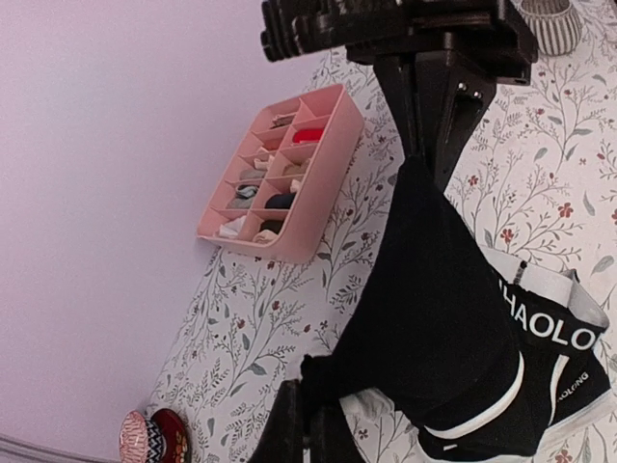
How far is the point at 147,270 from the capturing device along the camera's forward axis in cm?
55.4

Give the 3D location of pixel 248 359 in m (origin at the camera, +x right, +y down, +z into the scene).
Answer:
(-0.085, 0.195, 0.455)

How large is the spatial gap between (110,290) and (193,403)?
24.3 centimetres

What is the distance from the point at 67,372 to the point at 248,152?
550 mm

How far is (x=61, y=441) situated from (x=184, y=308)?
394 mm

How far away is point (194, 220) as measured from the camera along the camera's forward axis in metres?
0.614

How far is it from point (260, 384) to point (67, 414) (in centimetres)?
40.7

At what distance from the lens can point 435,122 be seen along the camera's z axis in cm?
14.6

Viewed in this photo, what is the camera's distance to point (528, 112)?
352 millimetres

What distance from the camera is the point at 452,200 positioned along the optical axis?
1.227ft

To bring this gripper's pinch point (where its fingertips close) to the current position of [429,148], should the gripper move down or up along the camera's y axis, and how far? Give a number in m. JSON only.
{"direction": "up", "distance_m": 0.092}

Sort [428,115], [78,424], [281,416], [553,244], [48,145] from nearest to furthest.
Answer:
[281,416] < [428,115] < [553,244] < [48,145] < [78,424]

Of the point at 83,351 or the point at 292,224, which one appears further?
the point at 83,351

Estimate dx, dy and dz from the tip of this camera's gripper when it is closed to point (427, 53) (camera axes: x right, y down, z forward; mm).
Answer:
(55, -130, 34)

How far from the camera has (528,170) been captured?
322 millimetres

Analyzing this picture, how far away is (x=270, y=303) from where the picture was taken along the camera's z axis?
48.4 cm

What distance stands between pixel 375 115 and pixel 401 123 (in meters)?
0.411

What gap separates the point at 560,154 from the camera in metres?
0.300

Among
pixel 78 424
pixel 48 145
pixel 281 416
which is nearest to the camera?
pixel 281 416

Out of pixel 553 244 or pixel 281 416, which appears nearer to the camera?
pixel 281 416

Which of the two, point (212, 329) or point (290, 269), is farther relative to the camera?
point (212, 329)

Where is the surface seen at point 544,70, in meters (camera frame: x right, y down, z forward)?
(0.351, -0.229, 0.359)

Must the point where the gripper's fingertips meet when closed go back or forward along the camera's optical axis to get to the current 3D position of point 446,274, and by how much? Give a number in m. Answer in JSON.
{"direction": "forward", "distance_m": 0.031}

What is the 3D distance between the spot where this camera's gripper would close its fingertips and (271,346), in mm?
369

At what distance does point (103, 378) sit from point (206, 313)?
0.248 metres

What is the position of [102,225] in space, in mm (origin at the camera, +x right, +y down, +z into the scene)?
(-346, -3, 488)

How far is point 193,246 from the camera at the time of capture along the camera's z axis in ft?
2.025
